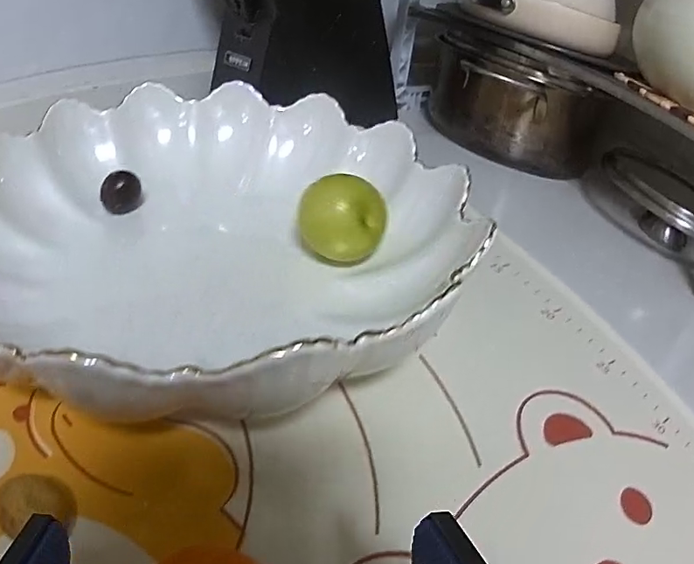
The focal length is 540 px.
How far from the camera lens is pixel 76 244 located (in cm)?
28.9

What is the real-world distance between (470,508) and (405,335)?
79 mm

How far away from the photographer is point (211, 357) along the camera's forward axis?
0.234 meters

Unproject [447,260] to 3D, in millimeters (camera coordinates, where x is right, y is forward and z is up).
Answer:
(47, 251, 11)

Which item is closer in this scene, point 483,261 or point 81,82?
point 483,261

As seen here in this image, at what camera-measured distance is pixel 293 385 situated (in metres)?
0.171

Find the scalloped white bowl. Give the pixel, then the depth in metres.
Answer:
(197,374), 0.149 metres

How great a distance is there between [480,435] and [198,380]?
14.1 cm

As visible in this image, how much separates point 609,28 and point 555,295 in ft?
1.023

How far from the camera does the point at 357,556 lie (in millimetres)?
176

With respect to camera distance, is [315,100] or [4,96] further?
[4,96]

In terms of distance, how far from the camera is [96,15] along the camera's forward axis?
41.2 centimetres

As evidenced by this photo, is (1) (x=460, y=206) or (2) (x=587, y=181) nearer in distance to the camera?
(1) (x=460, y=206)

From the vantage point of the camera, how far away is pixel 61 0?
0.384 meters

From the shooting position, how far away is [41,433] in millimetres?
190

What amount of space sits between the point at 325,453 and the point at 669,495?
179mm

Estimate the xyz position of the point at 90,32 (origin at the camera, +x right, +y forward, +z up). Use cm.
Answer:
(-21.8, 41.8, 24.0)

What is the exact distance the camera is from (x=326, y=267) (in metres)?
0.305
